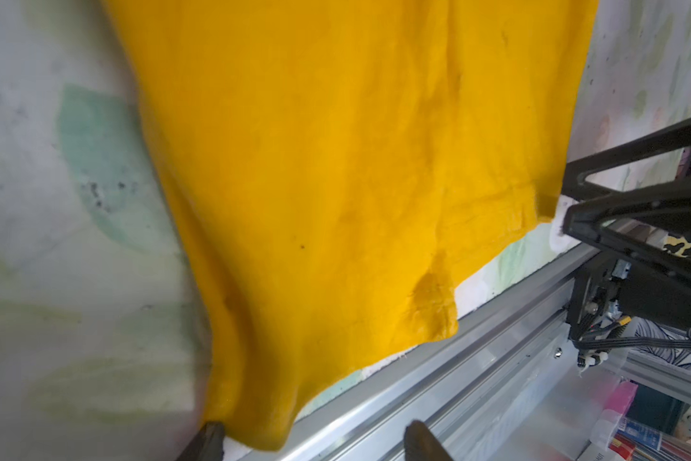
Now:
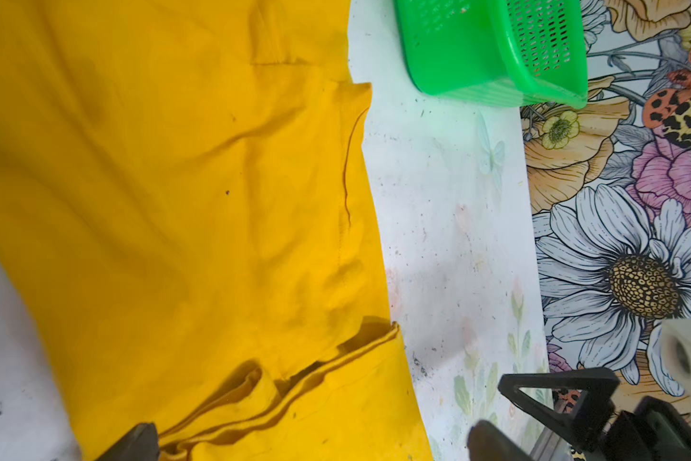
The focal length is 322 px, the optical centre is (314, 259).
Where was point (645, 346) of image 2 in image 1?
out of view
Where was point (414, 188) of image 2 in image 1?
out of view
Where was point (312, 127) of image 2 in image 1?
out of view
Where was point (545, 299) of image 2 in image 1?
out of view
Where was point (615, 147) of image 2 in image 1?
out of view
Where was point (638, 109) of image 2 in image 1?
out of view
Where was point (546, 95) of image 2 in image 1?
out of view
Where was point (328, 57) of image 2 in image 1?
out of view
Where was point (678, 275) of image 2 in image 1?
out of view
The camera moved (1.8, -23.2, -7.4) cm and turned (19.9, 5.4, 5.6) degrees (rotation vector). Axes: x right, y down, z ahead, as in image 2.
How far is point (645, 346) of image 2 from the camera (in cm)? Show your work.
In image 1: out of view, so can't triangulate
Depth by eye ≈ 54.4 cm
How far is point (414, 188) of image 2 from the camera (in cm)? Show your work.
In image 1: out of view, so can't triangulate
Depth by eye ≈ 31.4 cm
